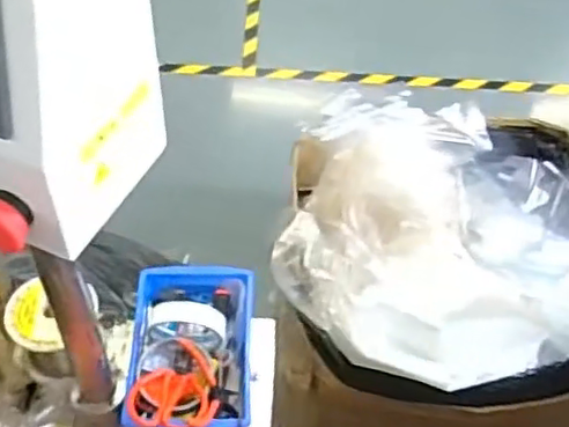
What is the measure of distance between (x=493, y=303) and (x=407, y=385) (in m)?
0.21

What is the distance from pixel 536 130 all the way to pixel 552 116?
3.445 feet

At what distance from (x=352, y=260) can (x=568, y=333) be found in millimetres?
343

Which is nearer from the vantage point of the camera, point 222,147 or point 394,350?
point 394,350

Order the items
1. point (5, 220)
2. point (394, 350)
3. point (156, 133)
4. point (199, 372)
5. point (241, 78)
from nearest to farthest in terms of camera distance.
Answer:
1. point (5, 220)
2. point (156, 133)
3. point (199, 372)
4. point (394, 350)
5. point (241, 78)

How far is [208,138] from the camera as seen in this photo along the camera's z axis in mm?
2271

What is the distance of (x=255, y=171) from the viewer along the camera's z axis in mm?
2260

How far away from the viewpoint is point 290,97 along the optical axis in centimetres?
218.8

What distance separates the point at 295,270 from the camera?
1091 mm

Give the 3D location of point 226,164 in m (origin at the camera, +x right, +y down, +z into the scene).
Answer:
(-0.183, -0.152, 2.279)

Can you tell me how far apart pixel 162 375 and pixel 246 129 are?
152.1 centimetres

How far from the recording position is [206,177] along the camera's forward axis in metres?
2.29

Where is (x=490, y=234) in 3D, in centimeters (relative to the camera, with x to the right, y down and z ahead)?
(34.7, 3.5, 123.1)

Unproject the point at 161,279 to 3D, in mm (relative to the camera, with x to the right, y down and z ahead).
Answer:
(-145, 77, 861)

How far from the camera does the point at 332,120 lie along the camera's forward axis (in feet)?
4.30

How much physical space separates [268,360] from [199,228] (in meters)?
1.47

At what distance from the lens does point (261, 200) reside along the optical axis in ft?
7.41

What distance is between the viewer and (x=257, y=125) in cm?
223.2

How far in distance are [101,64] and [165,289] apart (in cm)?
47.0

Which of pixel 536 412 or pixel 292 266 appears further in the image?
pixel 536 412

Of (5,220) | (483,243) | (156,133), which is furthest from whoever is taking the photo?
(483,243)

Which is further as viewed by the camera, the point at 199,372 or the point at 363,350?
the point at 363,350

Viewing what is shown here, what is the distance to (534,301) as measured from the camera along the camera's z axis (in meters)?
1.14
